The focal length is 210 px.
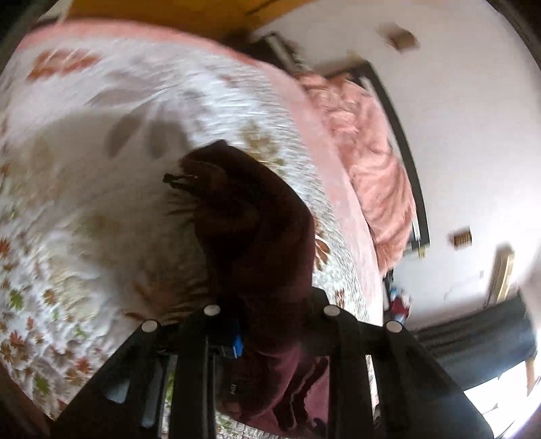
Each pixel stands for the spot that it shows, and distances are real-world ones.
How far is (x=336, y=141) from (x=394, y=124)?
0.919 metres

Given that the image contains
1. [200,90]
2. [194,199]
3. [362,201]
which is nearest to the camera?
[194,199]

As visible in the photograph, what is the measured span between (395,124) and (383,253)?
3.866 ft

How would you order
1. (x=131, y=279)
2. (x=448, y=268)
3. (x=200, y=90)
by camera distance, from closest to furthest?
(x=131, y=279) < (x=200, y=90) < (x=448, y=268)

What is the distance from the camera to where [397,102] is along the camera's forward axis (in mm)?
1413

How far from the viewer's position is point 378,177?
1.278 metres

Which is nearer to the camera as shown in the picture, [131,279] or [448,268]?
[131,279]

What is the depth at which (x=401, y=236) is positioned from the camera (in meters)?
1.477

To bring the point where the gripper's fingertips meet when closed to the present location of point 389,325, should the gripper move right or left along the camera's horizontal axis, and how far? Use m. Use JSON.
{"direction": "right", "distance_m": 0.047}

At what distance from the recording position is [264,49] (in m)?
1.289

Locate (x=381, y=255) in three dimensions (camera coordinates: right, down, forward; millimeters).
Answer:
(880, 255, 1507)

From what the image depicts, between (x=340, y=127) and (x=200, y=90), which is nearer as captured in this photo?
(x=200, y=90)

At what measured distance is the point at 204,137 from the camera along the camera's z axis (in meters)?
0.258

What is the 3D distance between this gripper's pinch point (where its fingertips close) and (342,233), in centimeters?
63.0

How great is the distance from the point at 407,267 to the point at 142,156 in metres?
2.718

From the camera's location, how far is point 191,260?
0.644 feet

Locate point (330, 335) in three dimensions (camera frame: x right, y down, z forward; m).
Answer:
(0.023, 0.044, 0.071)

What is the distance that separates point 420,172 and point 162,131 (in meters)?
2.169

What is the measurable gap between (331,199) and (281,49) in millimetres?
1473

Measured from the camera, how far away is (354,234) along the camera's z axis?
0.930 metres

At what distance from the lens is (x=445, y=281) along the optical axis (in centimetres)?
201.0

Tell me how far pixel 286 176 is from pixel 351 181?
38.17 inches

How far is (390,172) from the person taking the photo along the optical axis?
132.0cm

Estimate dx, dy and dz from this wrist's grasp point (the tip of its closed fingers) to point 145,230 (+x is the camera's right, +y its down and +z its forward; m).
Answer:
(-0.114, -0.029, 0.032)

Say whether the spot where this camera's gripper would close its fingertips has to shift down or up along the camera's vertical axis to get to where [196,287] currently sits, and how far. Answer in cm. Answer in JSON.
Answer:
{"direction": "down", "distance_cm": 2.9}

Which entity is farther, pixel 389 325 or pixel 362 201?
pixel 362 201

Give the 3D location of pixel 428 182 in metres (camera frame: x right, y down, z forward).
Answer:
(1.572, -0.419, 1.643)
